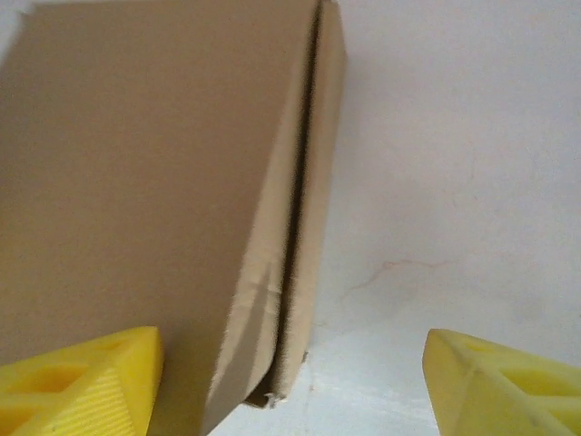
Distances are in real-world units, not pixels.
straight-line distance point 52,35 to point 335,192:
15.0 cm
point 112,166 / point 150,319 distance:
5.9 cm
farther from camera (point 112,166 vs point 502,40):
point 502,40
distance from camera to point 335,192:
17.7 cm
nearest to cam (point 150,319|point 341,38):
point 150,319
